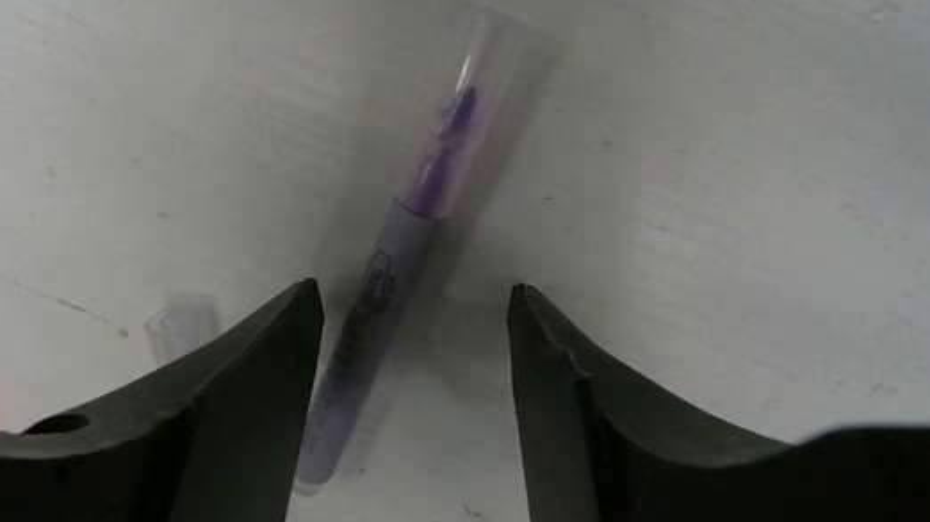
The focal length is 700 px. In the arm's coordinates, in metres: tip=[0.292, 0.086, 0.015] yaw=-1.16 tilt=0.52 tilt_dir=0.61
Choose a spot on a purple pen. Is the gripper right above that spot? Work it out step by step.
Purple pen: at (389, 275)
Spot straight below the gripper: (413, 298)
Error right in the image ~ -0.005 m
Error up in the image ~ 0.006 m
Image right, in the arm's axes = (cos(yaw), sin(yaw)) = (cos(-1.16), sin(-1.16)) = (0.399, -0.917)
Image up, in the arm's axes = (-sin(yaw), cos(yaw)) = (0.917, 0.399)
Move = error right * image right + error up * image up = -0.005 * (0.399, -0.917) + 0.006 * (0.917, 0.399) = (0.004, 0.007) m
New position = tip + move = (0.292, 0.086) + (0.004, 0.007) = (0.296, 0.093) m
Distance to move = sqrt(0.004**2 + 0.007**2) = 0.008 m
Lined up (within 0.02 m)? 0.008 < 0.02, so yes
